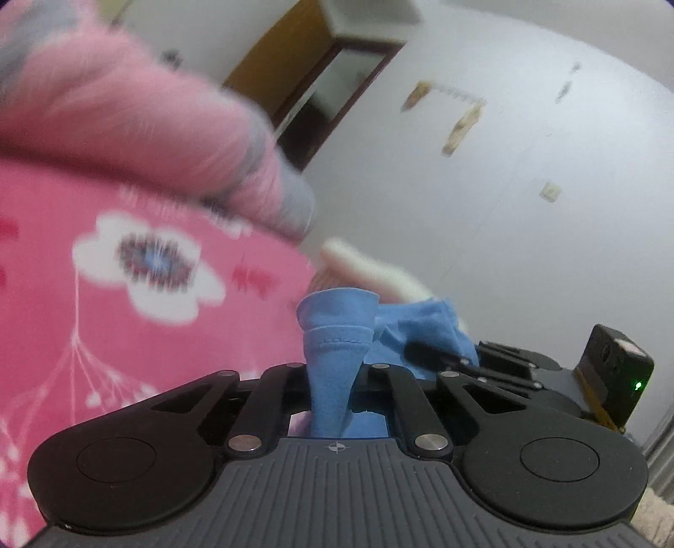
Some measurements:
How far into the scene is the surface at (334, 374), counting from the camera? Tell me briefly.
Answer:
About 10.5 centimeters.
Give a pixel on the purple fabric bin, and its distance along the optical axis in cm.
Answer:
No purple fabric bin in view, so I can't say.
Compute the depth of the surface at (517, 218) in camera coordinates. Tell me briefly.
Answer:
Close to 131.5 centimeters.
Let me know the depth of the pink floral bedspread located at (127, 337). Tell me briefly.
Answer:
24.6 centimeters.
